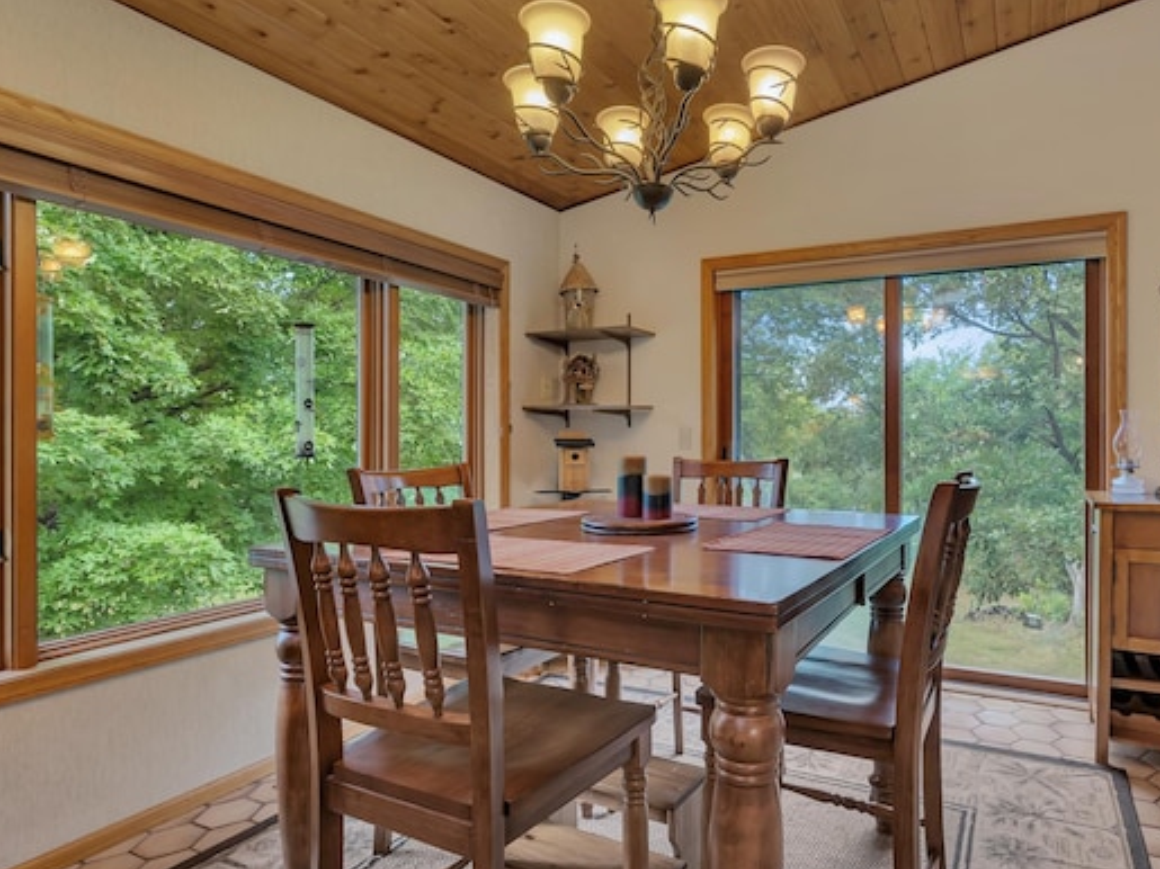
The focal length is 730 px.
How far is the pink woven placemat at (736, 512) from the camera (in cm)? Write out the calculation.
Edge pixels: (674, 508), (783, 514)
Real span ≈ 33.5 cm
Apparent span = √((783 - 674)² + (514 - 508)²) = 109 px
Distance from the camera = focal length · real span / apparent span = 730 · 33.5 / 109 = 224.4 cm
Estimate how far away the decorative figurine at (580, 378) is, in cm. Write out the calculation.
Edge pixels: (580, 353), (580, 404)
Real span ≈ 26.3 cm
Apparent span = 404 - 353 = 51 px
Distance from the camera = focal length · real span / apparent span = 730 · 26.3 / 51 = 376.5 cm
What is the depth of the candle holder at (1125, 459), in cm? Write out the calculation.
Edge pixels: (1126, 409), (1126, 499)
Real span ≈ 32.2 cm
Apparent span = 499 - 409 = 90 px
Distance from the camera = focal length · real span / apparent span = 730 · 32.2 / 90 = 261.2 cm
